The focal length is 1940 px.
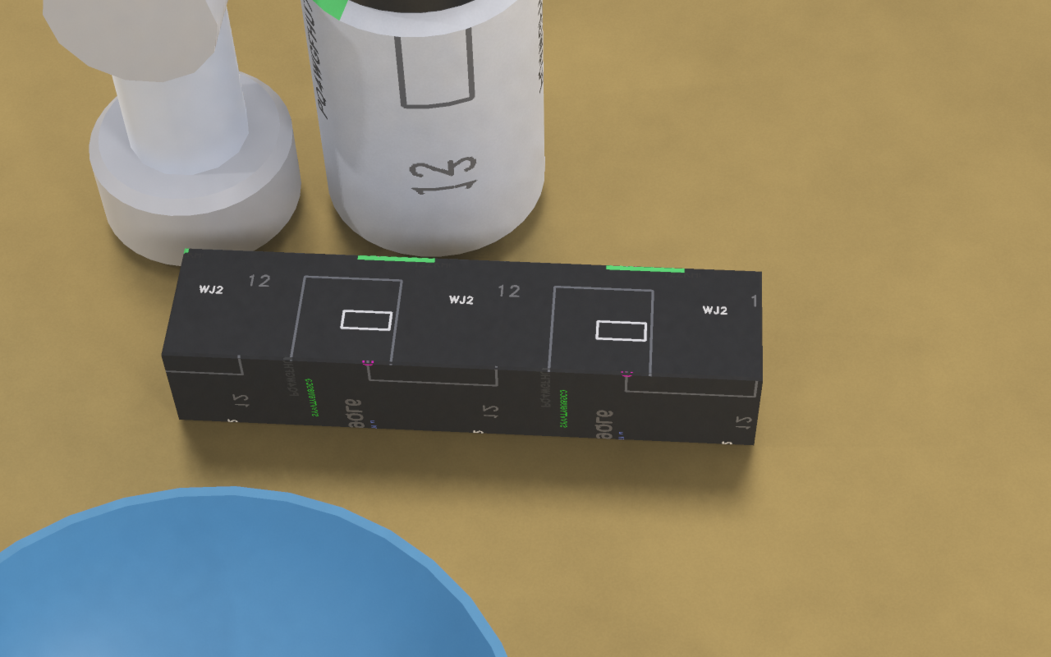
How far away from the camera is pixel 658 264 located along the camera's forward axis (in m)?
0.676

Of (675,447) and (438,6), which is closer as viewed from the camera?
(438,6)

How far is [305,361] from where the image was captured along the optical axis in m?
0.608

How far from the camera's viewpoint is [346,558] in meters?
0.555

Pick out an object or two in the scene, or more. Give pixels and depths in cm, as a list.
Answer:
- box [466,346]: 61.0 cm

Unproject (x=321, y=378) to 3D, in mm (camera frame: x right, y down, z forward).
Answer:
(-65, 16, 615)

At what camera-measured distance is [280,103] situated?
0.681 metres

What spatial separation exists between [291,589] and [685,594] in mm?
122

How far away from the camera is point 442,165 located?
0.635 m

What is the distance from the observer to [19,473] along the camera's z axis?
62.8 cm

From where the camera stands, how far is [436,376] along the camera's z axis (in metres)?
0.610

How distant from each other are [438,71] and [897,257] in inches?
7.18

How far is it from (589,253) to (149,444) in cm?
16.5

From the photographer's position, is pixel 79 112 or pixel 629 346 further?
pixel 79 112

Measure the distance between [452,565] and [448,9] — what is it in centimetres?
17.1

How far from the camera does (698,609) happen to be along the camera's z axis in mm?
594

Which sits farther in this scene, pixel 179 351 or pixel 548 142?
pixel 548 142

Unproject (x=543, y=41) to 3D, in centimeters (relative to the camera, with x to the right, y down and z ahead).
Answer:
(0.7, -11.0, 74.4)
